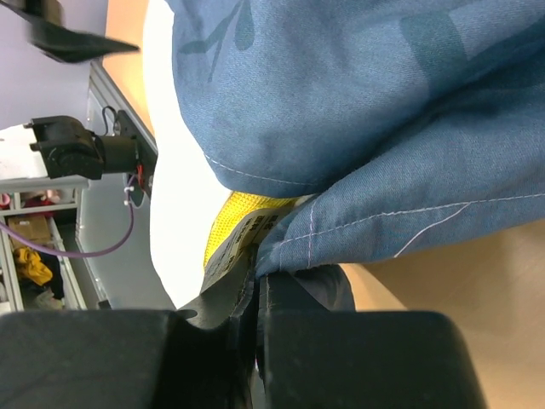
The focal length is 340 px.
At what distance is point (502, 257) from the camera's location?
197 mm

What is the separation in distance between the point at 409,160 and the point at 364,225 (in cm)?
2.9

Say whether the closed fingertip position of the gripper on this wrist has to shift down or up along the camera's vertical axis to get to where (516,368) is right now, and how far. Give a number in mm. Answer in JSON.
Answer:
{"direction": "down", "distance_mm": 78}

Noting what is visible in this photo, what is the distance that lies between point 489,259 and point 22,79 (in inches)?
32.96

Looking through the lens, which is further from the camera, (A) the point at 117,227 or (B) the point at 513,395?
(A) the point at 117,227

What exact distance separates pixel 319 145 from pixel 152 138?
455mm

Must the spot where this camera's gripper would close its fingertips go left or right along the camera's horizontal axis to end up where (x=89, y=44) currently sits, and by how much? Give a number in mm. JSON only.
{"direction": "left", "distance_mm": 190}

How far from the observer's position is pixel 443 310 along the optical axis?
0.23 metres

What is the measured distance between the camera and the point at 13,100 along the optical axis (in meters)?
0.68

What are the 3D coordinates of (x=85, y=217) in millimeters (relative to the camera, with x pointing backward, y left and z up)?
(-889, 502, -29)

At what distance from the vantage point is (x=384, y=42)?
0.12 m

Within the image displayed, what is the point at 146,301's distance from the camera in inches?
25.18

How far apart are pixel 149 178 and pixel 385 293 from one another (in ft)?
1.39

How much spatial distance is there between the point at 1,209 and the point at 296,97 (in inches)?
102.39

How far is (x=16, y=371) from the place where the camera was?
0.101ft

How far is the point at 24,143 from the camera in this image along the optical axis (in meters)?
0.44

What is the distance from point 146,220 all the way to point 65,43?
31.7 centimetres

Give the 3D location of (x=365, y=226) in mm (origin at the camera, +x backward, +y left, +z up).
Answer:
(-120, -33, -7)

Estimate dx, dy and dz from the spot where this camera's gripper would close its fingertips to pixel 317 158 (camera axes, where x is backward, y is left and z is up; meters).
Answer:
(0.014, -0.022, 0.039)

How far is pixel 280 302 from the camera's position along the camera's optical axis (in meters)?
0.08

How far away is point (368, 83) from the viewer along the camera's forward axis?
0.12 metres

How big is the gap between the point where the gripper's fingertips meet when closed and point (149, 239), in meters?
0.49

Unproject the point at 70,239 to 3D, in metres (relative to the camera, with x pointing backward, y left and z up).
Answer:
(-2.251, 1.375, -0.222)

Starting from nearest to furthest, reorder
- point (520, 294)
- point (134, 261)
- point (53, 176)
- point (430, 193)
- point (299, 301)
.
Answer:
1. point (299, 301)
2. point (430, 193)
3. point (520, 294)
4. point (53, 176)
5. point (134, 261)

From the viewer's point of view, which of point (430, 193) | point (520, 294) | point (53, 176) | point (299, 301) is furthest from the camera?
point (53, 176)

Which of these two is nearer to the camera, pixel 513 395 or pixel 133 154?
pixel 513 395

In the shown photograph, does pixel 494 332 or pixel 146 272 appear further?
pixel 146 272
